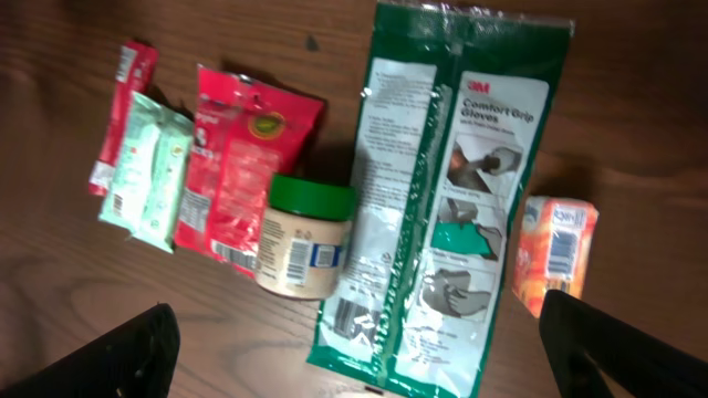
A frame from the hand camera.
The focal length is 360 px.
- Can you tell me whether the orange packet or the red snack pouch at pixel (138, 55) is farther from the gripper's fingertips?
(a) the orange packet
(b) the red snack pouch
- (b)
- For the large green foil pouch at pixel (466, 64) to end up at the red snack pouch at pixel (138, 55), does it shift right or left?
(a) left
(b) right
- (a)
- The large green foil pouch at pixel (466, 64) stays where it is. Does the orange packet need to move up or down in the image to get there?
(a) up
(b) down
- (a)
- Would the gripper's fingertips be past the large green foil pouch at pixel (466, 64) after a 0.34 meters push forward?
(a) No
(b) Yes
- (b)
